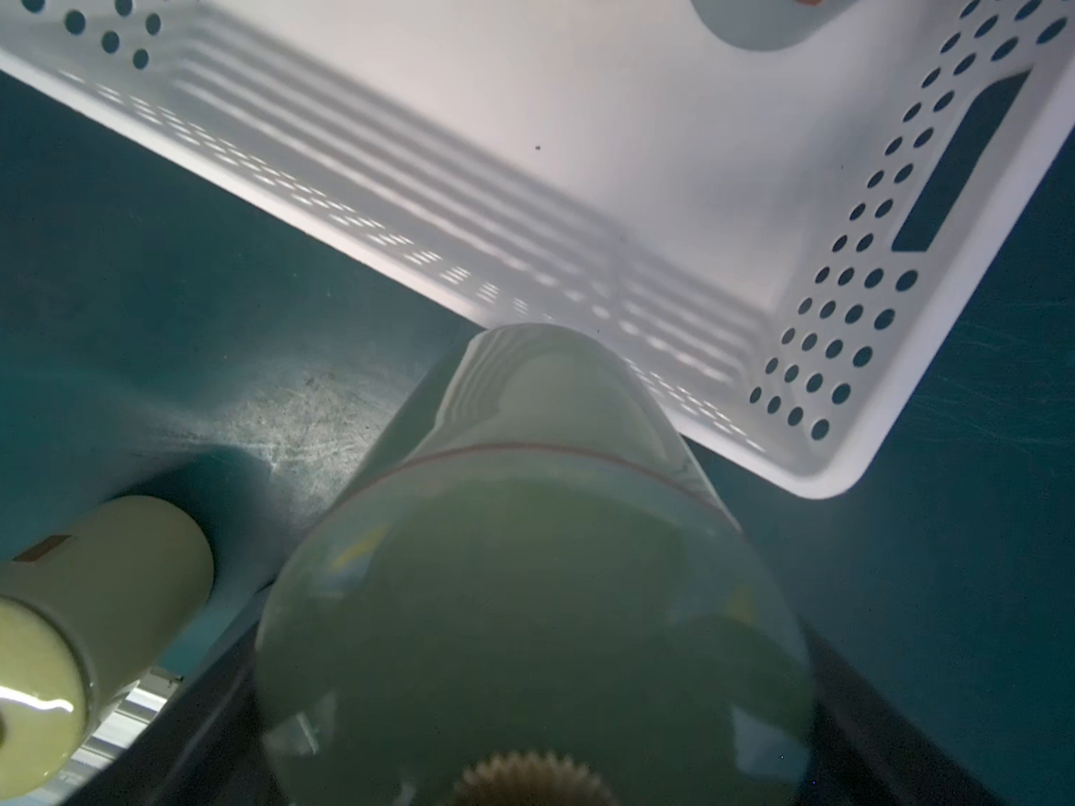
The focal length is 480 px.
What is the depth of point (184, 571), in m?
0.242
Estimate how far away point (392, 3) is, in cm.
22.3
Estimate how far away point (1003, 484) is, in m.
0.264
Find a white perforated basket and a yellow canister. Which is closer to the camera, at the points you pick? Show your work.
White perforated basket: pixel (856, 286), depth ≈ 20.6 cm
Yellow canister: pixel (31, 618), depth ≈ 17.9 cm
Comparison: 17.9 < 20.6
Closer: yellow canister
